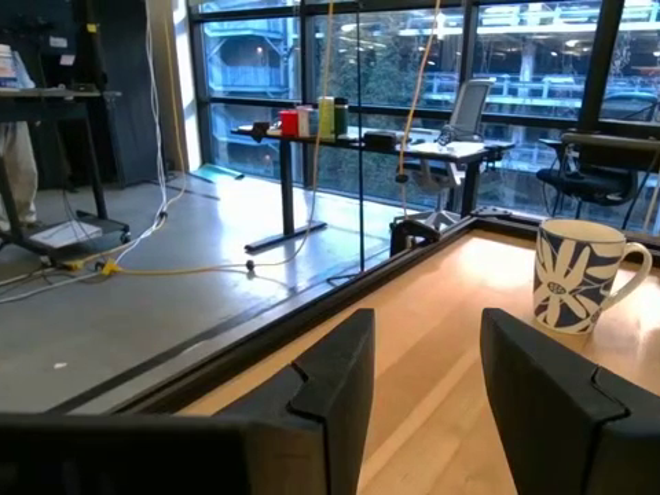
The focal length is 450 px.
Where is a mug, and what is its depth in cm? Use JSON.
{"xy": [583, 248], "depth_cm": 43.5}
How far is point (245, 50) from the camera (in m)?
4.07
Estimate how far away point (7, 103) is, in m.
2.63
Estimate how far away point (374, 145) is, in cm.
220.9
